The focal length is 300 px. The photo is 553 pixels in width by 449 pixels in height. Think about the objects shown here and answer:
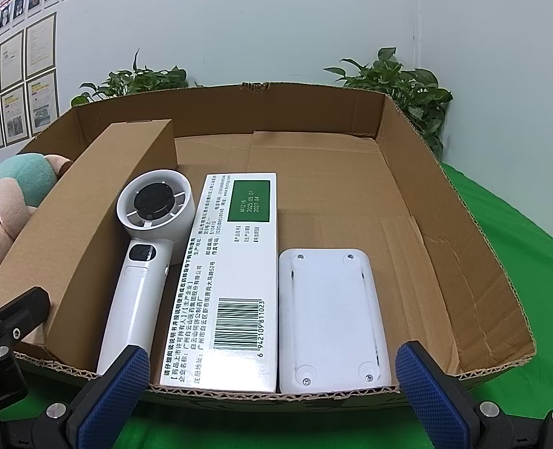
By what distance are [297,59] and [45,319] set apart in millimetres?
1219

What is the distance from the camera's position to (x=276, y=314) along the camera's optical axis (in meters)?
0.163

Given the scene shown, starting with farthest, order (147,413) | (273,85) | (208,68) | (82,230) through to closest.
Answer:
(208,68) → (273,85) → (82,230) → (147,413)

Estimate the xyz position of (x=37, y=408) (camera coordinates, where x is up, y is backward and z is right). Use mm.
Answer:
(-123, -127, -171)

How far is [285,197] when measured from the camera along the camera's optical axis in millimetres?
298

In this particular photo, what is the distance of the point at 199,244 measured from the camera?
0.651ft

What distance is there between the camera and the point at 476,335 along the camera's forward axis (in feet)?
0.527

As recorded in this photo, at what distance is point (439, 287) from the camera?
0.218 m

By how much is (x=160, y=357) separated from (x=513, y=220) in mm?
642

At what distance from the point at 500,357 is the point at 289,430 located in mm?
140

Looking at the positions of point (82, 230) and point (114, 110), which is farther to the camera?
point (114, 110)

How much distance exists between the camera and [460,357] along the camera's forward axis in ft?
0.562

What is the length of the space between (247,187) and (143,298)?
12.1 centimetres

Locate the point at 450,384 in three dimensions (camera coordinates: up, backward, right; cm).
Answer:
(-4.6, -6.8, 5.3)

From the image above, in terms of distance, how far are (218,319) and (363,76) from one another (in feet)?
3.562

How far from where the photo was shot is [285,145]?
373 mm

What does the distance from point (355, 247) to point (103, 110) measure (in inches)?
15.49

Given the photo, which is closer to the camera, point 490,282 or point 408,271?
point 490,282

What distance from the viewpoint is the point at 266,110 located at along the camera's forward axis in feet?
1.244

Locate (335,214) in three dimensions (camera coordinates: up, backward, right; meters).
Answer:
(0.010, -0.281, 0.056)

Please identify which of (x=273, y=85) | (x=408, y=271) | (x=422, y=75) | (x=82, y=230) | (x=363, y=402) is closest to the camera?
(x=363, y=402)

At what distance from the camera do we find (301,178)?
322 mm

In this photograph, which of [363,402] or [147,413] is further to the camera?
[147,413]
